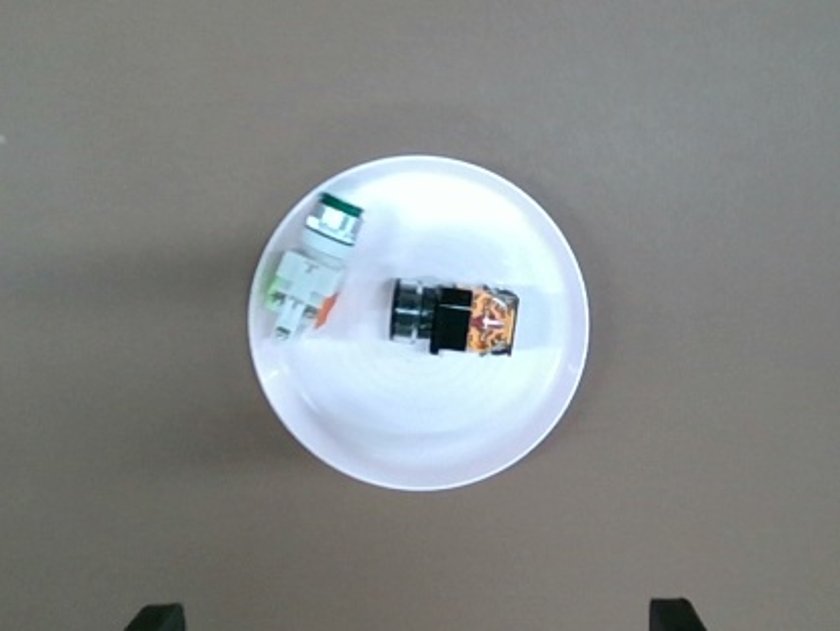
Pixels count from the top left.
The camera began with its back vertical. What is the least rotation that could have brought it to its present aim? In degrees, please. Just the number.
81
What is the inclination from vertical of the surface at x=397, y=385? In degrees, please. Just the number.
90
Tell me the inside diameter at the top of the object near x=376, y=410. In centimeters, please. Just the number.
17.3
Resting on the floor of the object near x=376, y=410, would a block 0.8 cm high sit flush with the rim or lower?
Yep.
